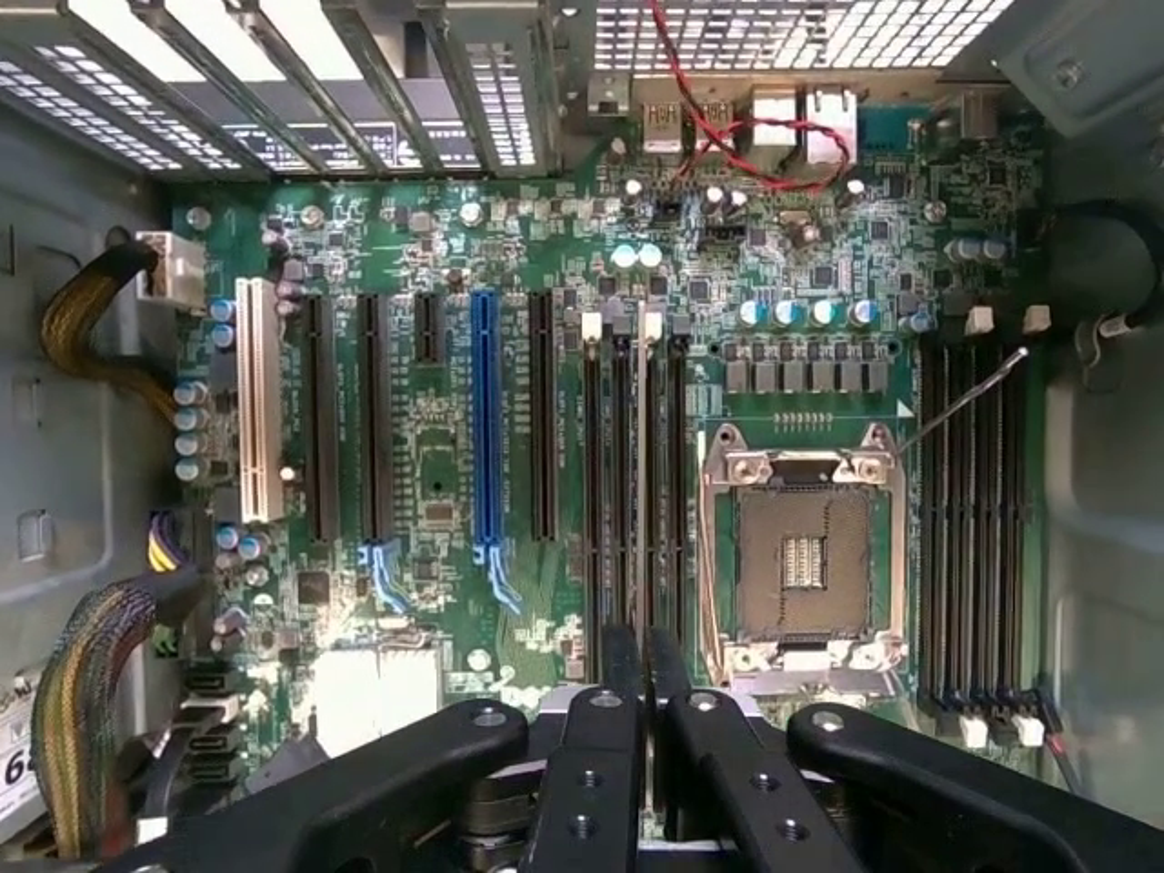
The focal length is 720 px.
in the frame, does the blue connector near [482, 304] sit left or right of the square metal CPU socket?
(A) left
(B) right
=> A
Is the square metal CPU socket narrow enough for the robot's fingers, which open to 25 millimeters?
(A) No
(B) Yes
=> A
Is the square metal CPU socket located up or down from the blue connector, as seen in the picture?
(A) down
(B) up
=> A
